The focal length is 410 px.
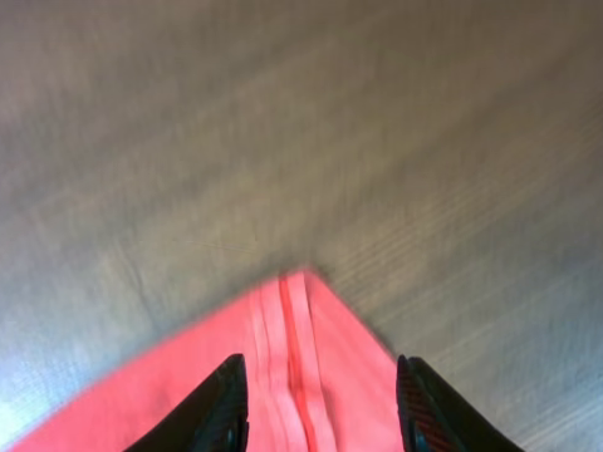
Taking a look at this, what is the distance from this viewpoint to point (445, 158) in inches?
8.03

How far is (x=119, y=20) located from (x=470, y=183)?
22.5 cm

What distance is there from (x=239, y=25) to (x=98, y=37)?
8.6 centimetres

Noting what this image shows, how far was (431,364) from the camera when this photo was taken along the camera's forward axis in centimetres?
18.4

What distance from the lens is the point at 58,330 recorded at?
21.4cm

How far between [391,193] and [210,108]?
110 millimetres

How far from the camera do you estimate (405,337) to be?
18.8 centimetres

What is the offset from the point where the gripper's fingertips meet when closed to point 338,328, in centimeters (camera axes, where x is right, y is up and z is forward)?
(1.1, -1.4, 9.9)

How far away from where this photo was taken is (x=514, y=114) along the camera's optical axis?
20.4 centimetres

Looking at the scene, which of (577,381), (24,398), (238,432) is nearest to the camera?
(238,432)

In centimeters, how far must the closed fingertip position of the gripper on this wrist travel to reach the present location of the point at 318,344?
10.1

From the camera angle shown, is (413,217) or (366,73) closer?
(413,217)

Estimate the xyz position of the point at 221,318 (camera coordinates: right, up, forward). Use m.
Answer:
(-0.038, -0.045, 0.203)

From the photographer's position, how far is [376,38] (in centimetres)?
22.5

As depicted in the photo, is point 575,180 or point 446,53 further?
point 446,53

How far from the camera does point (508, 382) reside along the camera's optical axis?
0.178 m

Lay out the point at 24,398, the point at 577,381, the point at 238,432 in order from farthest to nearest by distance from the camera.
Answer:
the point at 24,398
the point at 577,381
the point at 238,432

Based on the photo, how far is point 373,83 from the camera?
0.717 feet

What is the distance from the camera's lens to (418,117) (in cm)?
21.1

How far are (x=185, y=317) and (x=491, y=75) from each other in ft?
0.664

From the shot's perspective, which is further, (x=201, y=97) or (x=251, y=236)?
(x=201, y=97)

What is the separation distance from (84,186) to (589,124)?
0.269m

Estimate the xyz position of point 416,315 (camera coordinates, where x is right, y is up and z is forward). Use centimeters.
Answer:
(5.5, -4.3, 19.0)

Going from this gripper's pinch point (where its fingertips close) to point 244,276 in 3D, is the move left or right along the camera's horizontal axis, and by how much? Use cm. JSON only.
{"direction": "left", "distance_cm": 3.5}

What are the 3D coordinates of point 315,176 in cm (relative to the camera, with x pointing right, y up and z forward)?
(0.8, 2.6, 21.2)

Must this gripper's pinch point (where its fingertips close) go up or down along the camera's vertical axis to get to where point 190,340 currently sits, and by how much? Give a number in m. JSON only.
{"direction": "down", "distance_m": 0.021}

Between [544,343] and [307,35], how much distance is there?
0.202 m
